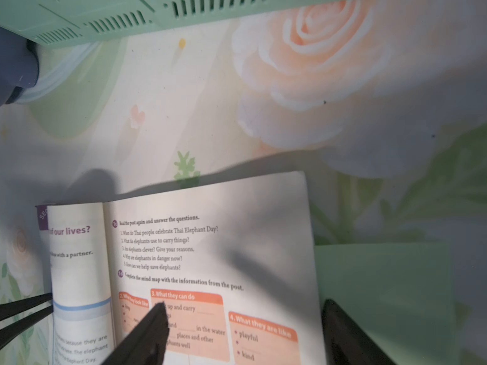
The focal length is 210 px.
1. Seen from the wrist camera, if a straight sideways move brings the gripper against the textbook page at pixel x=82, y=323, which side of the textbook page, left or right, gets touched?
right
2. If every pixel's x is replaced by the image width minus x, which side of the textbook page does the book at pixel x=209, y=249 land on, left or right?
left
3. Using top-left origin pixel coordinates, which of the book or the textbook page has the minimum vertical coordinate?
the book
